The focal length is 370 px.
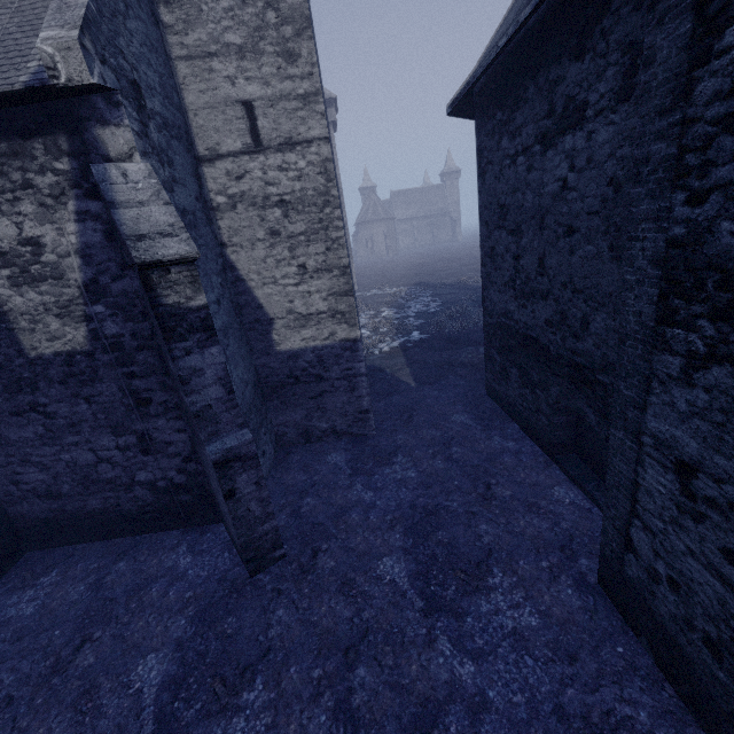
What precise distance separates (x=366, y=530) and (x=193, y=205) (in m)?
6.41

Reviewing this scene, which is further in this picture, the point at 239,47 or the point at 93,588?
the point at 239,47

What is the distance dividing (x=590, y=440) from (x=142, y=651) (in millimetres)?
7559

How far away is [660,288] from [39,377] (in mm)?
8282

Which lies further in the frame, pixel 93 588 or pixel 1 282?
pixel 93 588

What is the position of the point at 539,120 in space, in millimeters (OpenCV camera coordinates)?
(2675, -3812, 5688)

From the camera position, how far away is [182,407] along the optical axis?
591 cm

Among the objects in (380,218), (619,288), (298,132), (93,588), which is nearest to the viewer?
(619,288)

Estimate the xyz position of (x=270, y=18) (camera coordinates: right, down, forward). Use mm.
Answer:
(-1683, -6046, 6375)

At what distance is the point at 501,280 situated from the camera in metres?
8.12

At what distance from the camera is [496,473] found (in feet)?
23.6

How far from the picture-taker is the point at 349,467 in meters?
8.09

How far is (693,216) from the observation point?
8.91ft

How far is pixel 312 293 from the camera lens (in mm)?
8008

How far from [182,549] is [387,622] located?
3920mm

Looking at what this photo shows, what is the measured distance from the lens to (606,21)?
4082 mm

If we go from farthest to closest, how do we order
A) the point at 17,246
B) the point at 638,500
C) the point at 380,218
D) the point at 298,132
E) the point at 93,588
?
the point at 380,218 > the point at 298,132 > the point at 93,588 > the point at 17,246 > the point at 638,500

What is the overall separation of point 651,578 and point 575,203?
466 centimetres

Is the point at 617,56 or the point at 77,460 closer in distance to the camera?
the point at 617,56

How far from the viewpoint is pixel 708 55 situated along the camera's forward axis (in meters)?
2.44

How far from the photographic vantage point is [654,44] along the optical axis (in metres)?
2.82

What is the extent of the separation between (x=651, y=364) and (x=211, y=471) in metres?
5.54

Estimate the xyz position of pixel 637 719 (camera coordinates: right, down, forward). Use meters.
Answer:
(2.60, 3.39, 3.53)
